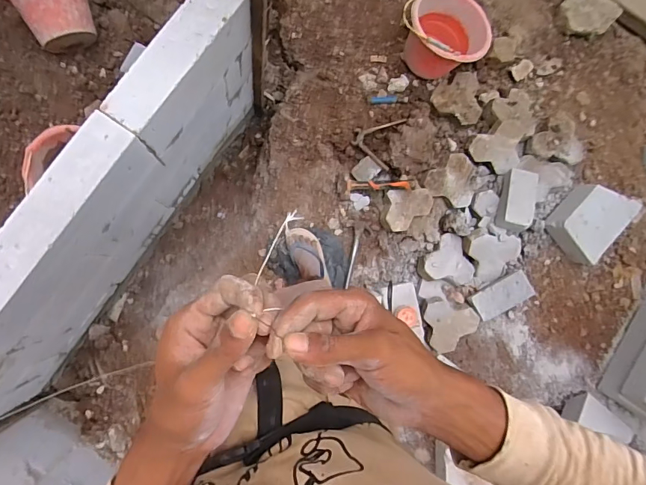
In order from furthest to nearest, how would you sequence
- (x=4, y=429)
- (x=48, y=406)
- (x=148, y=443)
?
(x=48, y=406), (x=4, y=429), (x=148, y=443)

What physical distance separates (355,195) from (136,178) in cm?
74.4

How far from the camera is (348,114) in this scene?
1.51m

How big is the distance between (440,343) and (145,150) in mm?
1121

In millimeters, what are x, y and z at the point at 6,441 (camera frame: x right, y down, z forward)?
(-876, 549, 1155)

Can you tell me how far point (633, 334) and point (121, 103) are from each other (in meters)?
1.73

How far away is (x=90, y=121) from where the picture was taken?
2.885 feet

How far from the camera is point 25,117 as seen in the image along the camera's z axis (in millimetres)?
1514

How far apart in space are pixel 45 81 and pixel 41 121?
0.15 m

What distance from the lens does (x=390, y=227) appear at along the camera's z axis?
4.658ft

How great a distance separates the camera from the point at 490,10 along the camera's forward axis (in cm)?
179.4

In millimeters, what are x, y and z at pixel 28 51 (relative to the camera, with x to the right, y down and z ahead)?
(-1083, -701, 1533)

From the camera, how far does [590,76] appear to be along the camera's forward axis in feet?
5.42

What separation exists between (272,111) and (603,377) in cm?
156.6

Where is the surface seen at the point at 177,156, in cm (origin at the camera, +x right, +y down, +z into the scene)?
(-42.3, -24.9, 121.3)

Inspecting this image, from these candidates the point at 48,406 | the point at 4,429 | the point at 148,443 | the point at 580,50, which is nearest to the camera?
the point at 148,443

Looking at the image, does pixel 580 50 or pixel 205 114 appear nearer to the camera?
pixel 205 114

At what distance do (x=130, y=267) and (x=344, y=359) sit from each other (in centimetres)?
141.8

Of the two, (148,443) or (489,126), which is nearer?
(148,443)

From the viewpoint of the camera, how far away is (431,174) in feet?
4.79

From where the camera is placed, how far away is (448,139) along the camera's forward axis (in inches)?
61.56

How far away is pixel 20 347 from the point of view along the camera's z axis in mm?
1037
